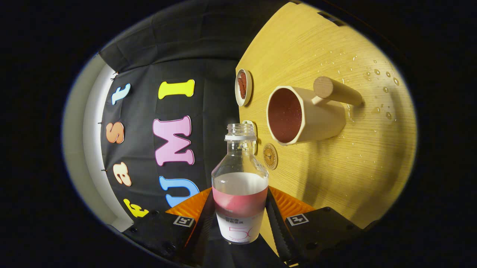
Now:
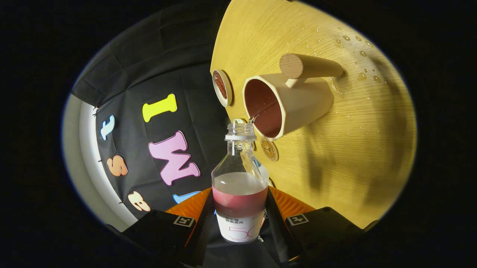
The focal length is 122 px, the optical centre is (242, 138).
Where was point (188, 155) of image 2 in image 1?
[189, 142]
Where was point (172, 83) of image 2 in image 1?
[195, 70]
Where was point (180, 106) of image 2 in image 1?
[197, 93]
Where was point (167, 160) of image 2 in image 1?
[166, 141]
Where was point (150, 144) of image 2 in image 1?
[156, 121]
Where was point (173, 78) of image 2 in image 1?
[198, 66]
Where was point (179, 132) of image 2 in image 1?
[187, 117]
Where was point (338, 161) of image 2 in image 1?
[331, 181]
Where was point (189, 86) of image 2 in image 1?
[212, 77]
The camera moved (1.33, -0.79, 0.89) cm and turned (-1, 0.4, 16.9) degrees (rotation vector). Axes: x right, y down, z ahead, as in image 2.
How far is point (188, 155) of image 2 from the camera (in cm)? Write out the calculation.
In image 1: (189, 142)
Lens distortion: small
With the camera's turn undone = (189, 142) rotated by (1, -0.4, -16.9) degrees = (191, 155)
Parallax in x = 191 − 188 = 3 px, too small to triangulate
Depth ≈ 71.8 cm
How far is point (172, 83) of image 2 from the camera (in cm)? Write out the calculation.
In image 1: (195, 70)
Lens distortion: too large to triangulate
Depth ≈ 75.6 cm
